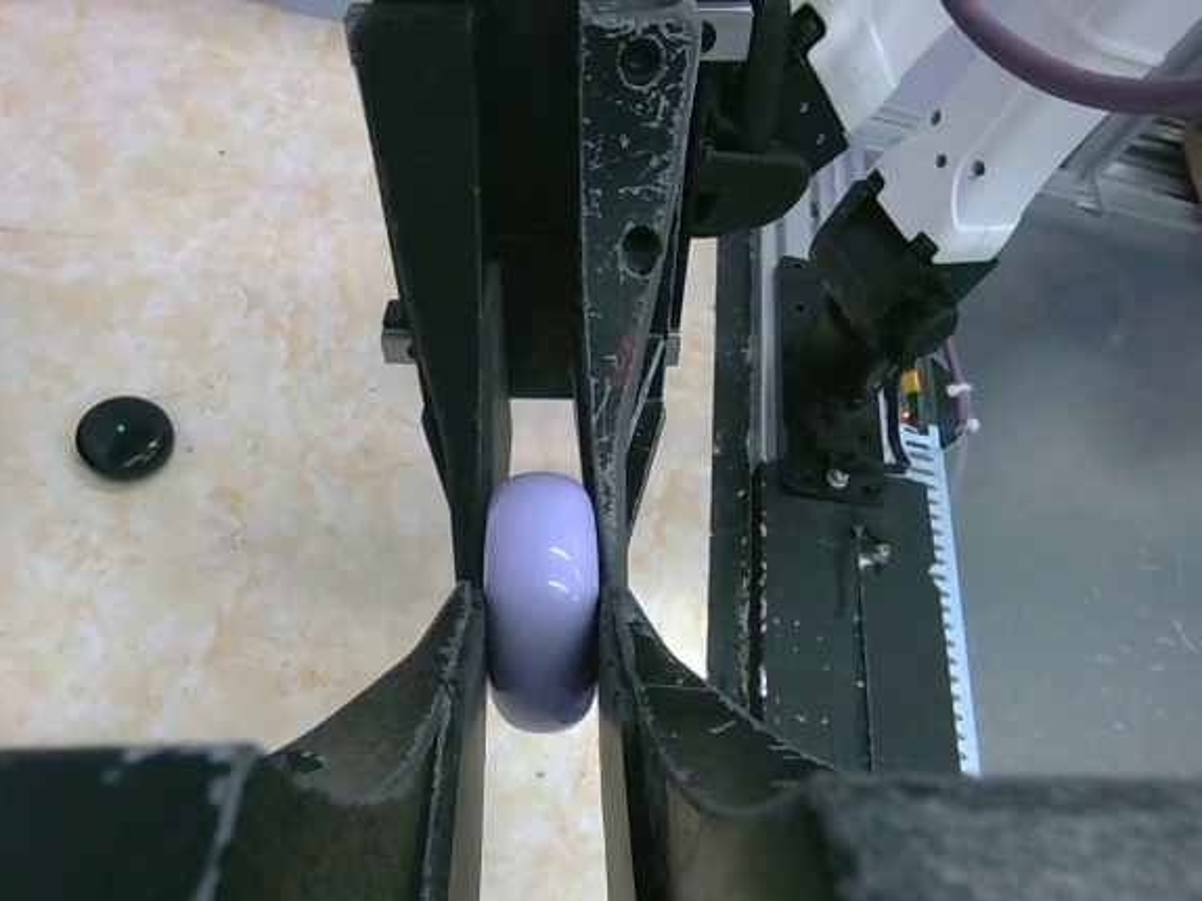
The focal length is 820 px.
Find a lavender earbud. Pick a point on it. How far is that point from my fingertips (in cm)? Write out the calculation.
Where the fingertips would meet: pixel (547, 609), depth ≈ 14.9 cm
Lavender earbud: pixel (539, 529), depth ≈ 14.1 cm
Forward = object depth - fingertip depth = 14.1 - 14.9 = -0.8 cm
Right of the fingertips ≈ -0.2 cm
Down from the fingertips ≈ -1.5 cm
Straight-line distance = √(forward² + right² + down²) = √((-0.8)² + (-0.2)² + (-1.5)²) = 1.7 cm
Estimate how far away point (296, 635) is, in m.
0.420
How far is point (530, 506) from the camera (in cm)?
14.5
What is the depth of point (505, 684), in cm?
13.9
